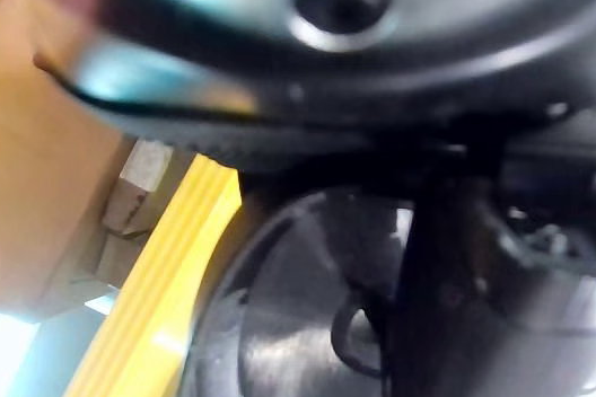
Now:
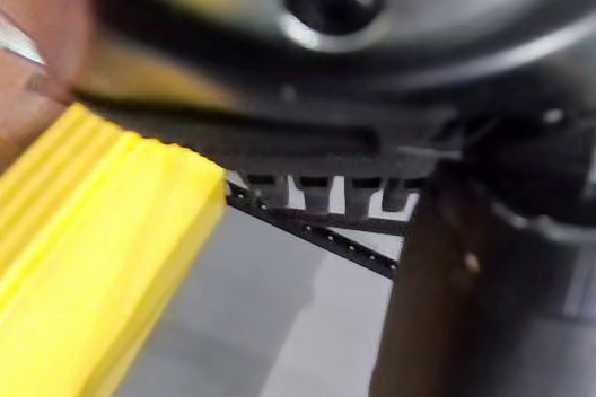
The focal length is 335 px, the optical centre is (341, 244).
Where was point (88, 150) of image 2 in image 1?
hidden
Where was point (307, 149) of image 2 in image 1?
on the gripper
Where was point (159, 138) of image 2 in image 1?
on the gripper
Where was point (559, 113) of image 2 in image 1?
on the gripper
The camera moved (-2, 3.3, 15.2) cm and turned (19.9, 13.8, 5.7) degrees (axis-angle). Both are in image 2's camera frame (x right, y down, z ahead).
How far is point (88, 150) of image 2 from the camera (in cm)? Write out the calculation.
Match in image 1: hidden, so can't triangulate
Estimated depth ≈ 23.7 cm
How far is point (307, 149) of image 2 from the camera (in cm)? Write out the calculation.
Match in image 1: it moves with the camera, so can't triangulate
Estimated depth ≈ 6.5 cm
